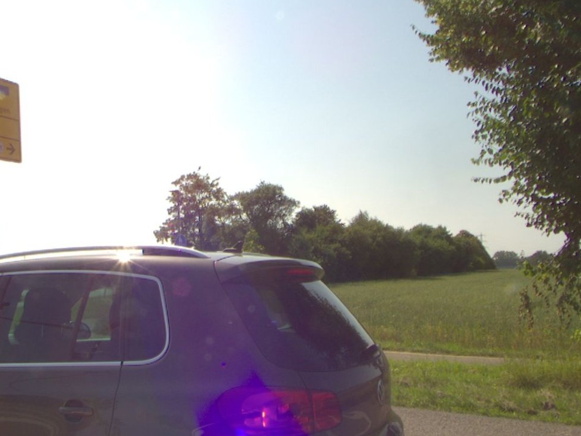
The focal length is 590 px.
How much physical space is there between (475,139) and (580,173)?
1994mm

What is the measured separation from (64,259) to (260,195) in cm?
4578

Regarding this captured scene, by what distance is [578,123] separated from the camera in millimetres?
8101

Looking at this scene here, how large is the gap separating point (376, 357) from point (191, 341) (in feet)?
3.03

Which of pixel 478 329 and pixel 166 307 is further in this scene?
pixel 478 329

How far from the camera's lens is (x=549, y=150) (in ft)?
28.8

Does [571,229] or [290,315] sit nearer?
[290,315]

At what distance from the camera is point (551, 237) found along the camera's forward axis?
385 inches

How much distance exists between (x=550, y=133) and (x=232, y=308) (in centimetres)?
793

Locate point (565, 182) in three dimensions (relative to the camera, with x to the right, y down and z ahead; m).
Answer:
(3.66, -0.41, 8.88)

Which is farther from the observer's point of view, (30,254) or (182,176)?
(182,176)

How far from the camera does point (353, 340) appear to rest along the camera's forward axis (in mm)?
2685

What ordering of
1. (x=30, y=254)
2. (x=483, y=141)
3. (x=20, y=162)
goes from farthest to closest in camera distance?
(x=20, y=162), (x=483, y=141), (x=30, y=254)

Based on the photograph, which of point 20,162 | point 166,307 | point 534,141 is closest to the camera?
point 166,307

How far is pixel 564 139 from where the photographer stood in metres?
8.64

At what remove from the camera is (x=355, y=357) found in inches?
103

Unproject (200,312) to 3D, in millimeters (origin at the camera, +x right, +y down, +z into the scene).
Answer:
(-368, 364, 2329)

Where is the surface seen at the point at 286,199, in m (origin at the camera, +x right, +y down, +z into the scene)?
(-0.54, -1.50, 52.30)

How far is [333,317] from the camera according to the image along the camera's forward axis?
8.50 feet

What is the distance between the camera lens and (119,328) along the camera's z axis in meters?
2.36

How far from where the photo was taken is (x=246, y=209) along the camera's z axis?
157 ft

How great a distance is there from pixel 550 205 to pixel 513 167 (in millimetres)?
943

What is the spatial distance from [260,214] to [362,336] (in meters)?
44.5
